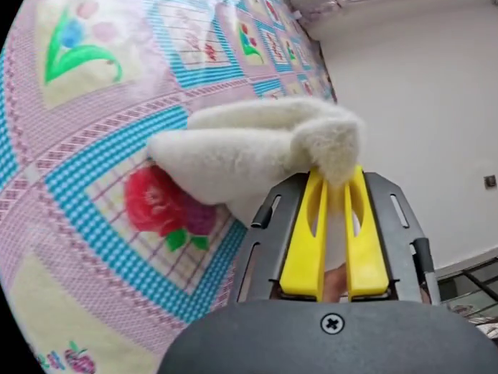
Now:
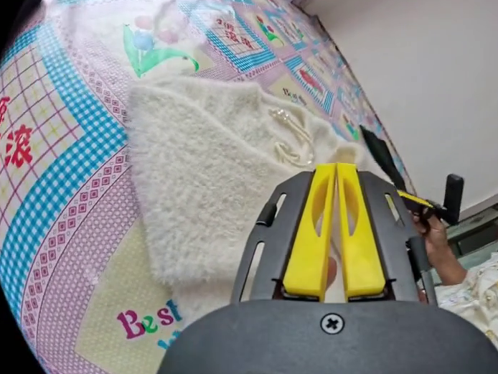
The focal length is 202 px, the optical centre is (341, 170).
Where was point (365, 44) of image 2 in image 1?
[359, 82]
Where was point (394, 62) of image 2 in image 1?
[384, 107]
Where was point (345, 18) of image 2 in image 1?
[345, 50]
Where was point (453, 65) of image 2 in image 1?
[441, 123]
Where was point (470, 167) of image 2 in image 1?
[439, 225]
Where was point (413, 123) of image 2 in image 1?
[390, 172]
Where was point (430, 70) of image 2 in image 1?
[417, 123]
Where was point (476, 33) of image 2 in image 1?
[470, 95]
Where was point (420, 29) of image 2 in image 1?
[416, 80]
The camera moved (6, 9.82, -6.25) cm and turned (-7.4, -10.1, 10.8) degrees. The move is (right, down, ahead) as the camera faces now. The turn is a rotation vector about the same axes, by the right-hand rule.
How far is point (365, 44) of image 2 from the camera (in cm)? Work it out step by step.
In image 1: (359, 82)
Lens distortion: too large to triangulate
Depth by eye ≈ 154.4 cm
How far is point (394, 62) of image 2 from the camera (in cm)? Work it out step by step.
In image 1: (384, 107)
Lens distortion: too large to triangulate
Depth by eye ≈ 147.3 cm
